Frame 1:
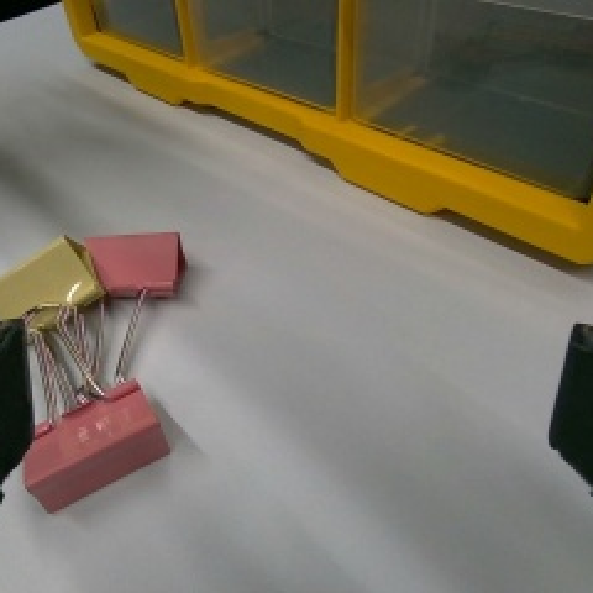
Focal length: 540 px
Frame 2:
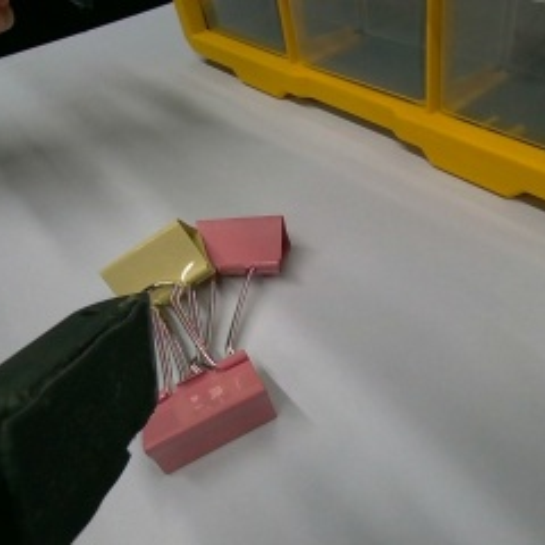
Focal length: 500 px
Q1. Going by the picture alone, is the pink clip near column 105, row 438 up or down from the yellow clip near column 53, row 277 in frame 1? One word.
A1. down

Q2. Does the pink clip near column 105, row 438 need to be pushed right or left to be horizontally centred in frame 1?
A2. right

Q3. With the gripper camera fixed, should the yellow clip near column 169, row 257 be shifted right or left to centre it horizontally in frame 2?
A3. right

